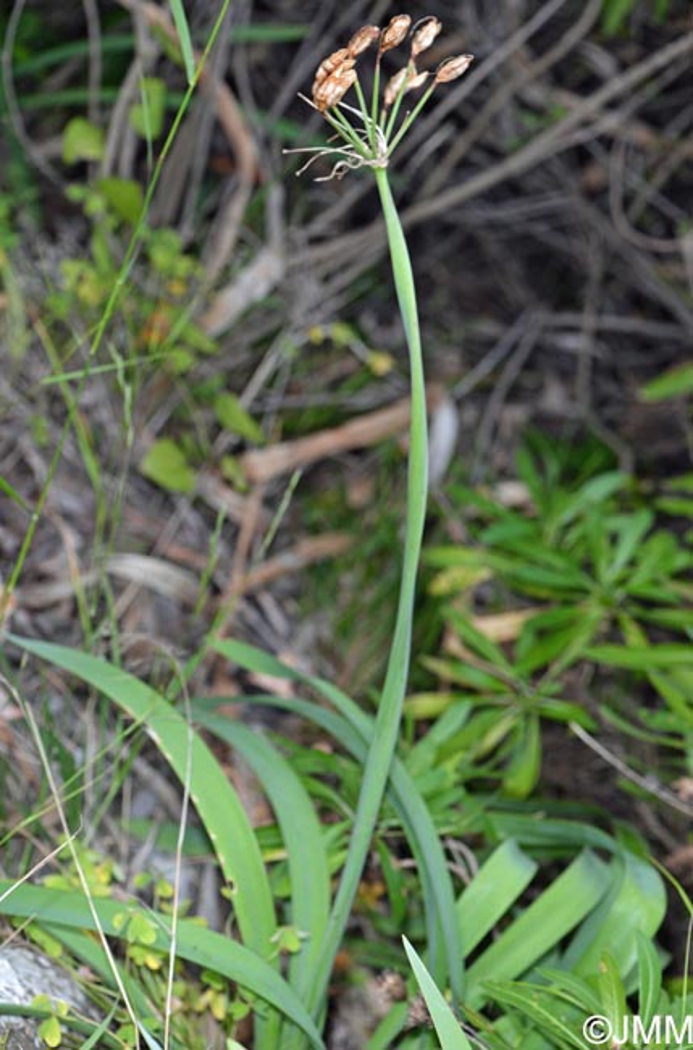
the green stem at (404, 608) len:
47.9 cm
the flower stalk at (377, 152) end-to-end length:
52.8 cm
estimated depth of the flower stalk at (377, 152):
86.7 cm
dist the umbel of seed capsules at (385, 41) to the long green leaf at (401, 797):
45.6 cm
